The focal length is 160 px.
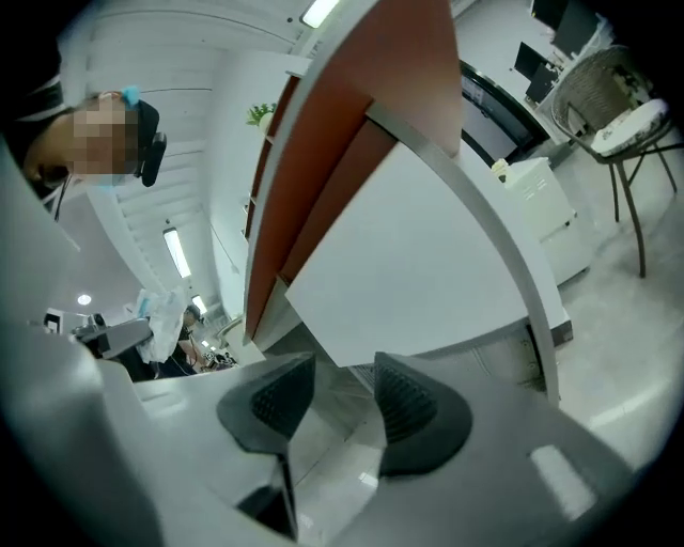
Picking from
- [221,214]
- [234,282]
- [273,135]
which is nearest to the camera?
[273,135]

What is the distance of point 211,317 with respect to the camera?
3.767 metres

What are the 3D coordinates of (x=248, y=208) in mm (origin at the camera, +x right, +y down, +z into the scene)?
(-486, -326, 738)

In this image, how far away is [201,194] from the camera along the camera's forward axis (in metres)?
1.606

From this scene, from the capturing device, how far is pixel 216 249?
191.0cm

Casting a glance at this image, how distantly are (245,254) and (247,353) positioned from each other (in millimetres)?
866

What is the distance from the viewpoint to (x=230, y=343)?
1191mm

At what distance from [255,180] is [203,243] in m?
2.535

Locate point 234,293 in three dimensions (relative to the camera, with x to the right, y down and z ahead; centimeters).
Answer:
(-158.1, 32.3, 210.2)

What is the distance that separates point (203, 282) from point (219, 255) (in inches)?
65.77

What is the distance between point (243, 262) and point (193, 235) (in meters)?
1.577

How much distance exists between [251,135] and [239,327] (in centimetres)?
146.8

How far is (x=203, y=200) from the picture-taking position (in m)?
1.596

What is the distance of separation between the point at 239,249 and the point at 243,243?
0.139m

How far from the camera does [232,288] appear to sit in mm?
2087

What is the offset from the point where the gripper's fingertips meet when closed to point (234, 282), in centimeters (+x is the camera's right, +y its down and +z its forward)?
(-139.9, 9.4, 177.0)

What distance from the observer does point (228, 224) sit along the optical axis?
1306mm

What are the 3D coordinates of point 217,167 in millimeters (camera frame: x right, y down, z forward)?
(-1104, -925, 1065)

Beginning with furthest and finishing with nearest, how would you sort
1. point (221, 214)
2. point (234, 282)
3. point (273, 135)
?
point (234, 282) → point (221, 214) → point (273, 135)

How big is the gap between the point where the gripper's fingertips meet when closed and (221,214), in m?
1.806

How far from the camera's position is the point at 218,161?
40.33 inches

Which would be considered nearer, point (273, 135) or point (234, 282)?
point (273, 135)

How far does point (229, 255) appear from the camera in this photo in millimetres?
1610
